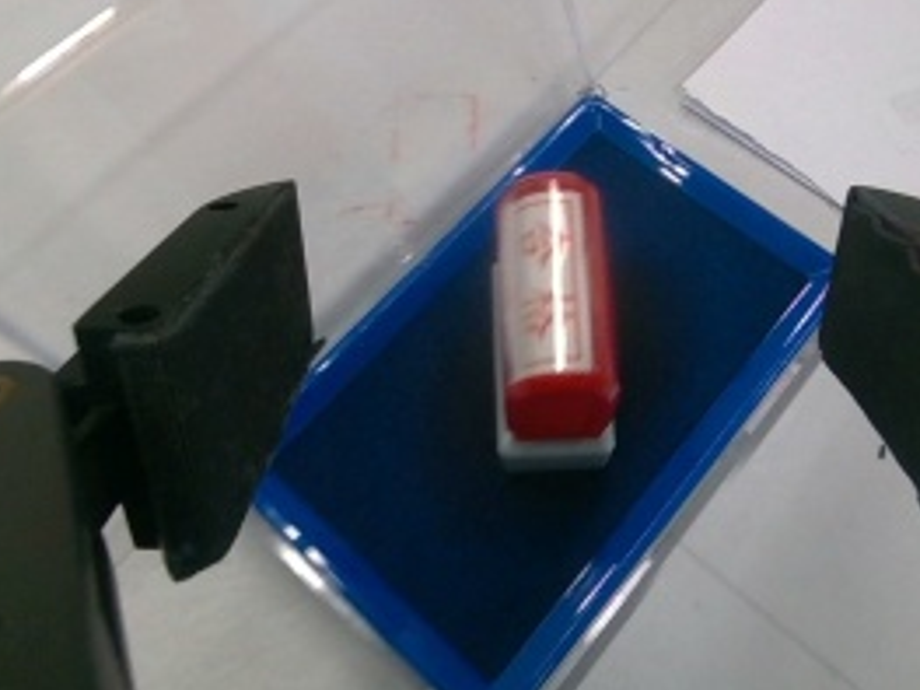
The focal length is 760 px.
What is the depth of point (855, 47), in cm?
22.6
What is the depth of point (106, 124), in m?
0.222
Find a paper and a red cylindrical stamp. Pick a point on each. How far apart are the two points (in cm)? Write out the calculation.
Paper: at (911, 78), depth ≈ 22.1 cm
Red cylindrical stamp: at (550, 383), depth ≈ 13.4 cm
Difference across the image ≈ 13.5 cm
Depth difference = 22.1 − 13.4 = 8.7 cm
Distance = √(difference across the image² + depth difference²) = √(13.5² + 8.7²) = 16.1 cm
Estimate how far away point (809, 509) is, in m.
0.177
